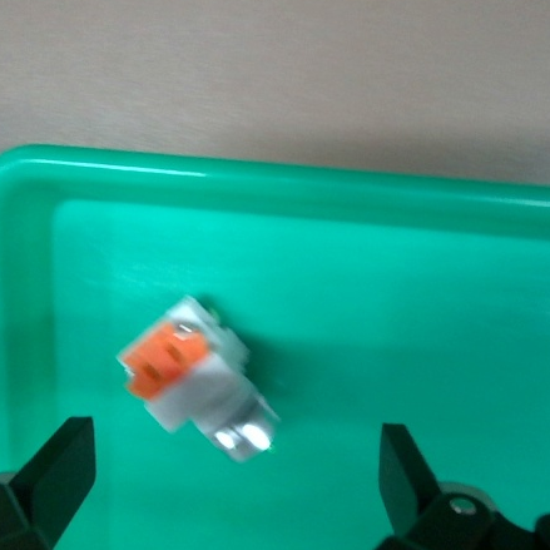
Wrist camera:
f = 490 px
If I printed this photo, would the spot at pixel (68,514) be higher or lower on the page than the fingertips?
lower

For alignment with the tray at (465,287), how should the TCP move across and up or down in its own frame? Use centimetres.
right by 8.9 cm, then up by 5.1 cm

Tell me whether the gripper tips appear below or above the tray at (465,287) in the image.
below

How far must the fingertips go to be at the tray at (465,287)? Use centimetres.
10.8 cm

